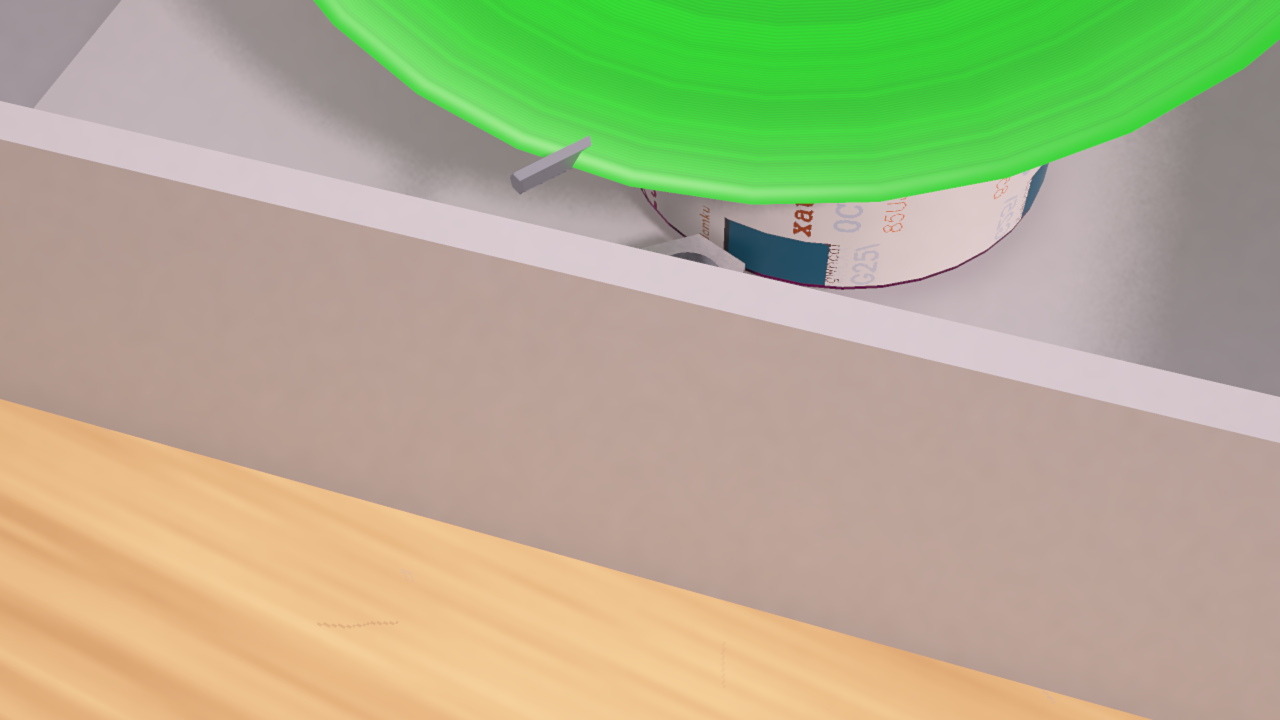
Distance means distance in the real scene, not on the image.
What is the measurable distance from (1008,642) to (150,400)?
0.147 meters

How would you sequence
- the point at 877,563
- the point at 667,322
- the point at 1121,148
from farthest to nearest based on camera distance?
1. the point at 1121,148
2. the point at 877,563
3. the point at 667,322

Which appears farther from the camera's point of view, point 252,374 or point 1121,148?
point 1121,148

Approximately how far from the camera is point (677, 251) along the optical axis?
0.270m

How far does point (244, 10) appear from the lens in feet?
1.081

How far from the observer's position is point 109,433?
0.265 meters

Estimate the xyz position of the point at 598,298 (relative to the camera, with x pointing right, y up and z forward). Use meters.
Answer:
(-0.005, 0.008, 0.189)

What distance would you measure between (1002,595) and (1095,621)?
0.013 m

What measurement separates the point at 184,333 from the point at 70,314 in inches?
0.86

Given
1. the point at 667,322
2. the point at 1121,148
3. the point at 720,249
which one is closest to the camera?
the point at 667,322

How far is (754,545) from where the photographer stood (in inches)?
8.86

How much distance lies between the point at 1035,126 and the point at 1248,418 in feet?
0.254

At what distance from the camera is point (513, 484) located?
234 millimetres

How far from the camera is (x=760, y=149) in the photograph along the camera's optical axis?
0.242 meters

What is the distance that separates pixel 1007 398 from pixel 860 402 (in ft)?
0.063

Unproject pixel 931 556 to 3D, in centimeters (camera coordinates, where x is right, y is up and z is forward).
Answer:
(4.2, -2.8, 21.2)

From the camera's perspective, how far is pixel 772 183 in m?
0.237

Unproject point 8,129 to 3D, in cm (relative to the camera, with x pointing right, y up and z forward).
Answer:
(-8.8, 3.2, 20.4)

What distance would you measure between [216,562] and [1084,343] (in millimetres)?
158

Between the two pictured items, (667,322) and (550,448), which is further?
(550,448)

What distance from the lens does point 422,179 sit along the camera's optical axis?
0.974ft

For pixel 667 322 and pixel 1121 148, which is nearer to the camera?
pixel 667 322

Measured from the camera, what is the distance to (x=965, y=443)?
18.8cm
